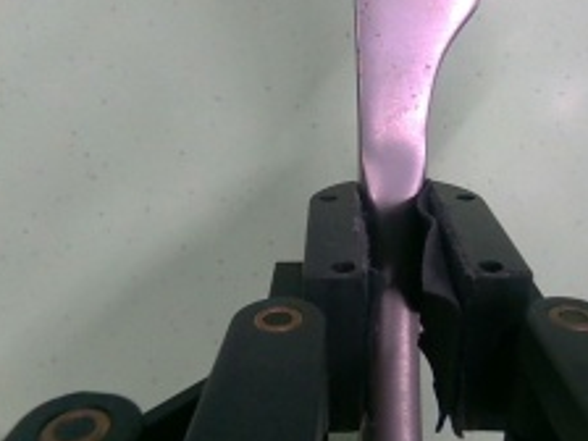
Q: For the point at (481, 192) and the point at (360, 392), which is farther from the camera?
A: the point at (481, 192)
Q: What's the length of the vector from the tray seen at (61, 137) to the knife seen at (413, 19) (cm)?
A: 7.2 cm
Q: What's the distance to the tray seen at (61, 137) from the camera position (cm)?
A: 11.9 cm
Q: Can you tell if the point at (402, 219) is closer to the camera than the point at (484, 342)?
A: no
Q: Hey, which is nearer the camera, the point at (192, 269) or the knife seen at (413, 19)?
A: the knife seen at (413, 19)
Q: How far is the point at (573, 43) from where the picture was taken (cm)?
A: 13.8 cm
